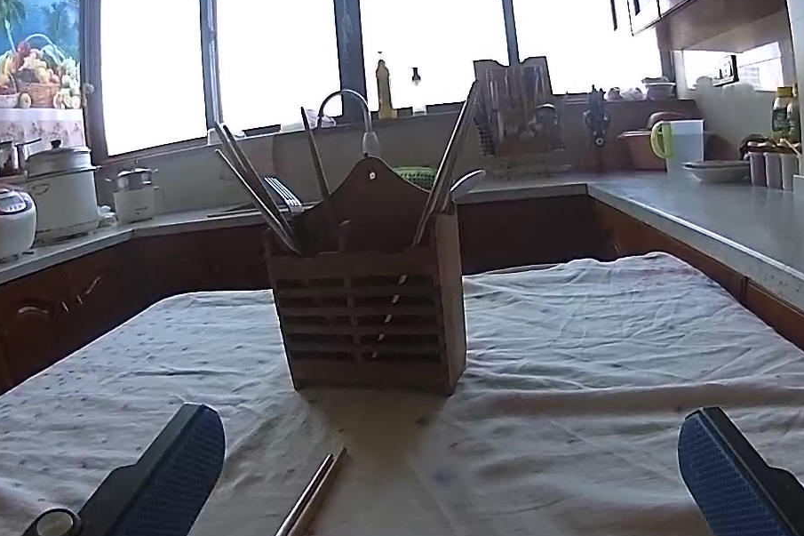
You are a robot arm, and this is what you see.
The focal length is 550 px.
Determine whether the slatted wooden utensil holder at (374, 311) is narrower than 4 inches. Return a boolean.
false
